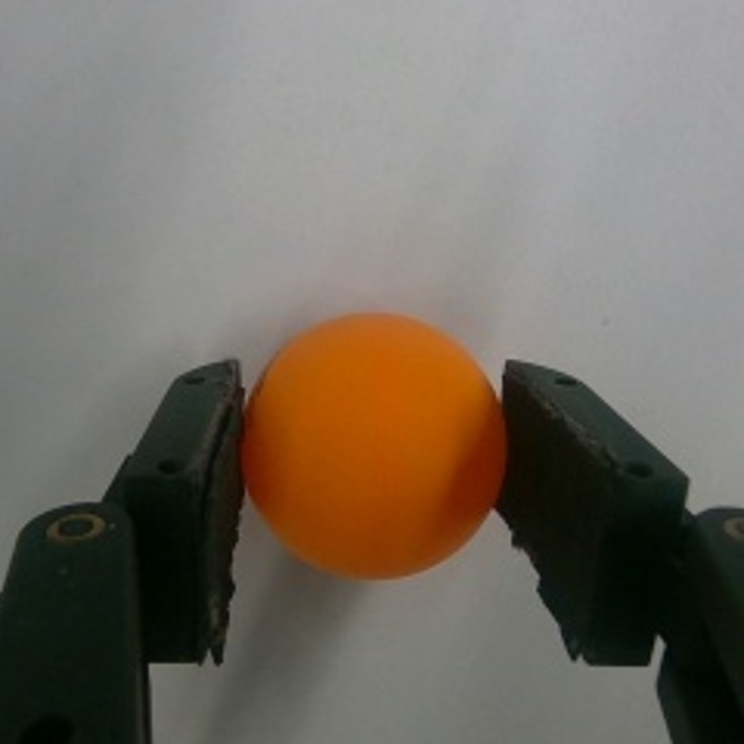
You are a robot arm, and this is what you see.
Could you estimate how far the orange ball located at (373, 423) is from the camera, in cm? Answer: 8 centimetres
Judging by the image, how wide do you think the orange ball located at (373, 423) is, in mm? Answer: 34 millimetres
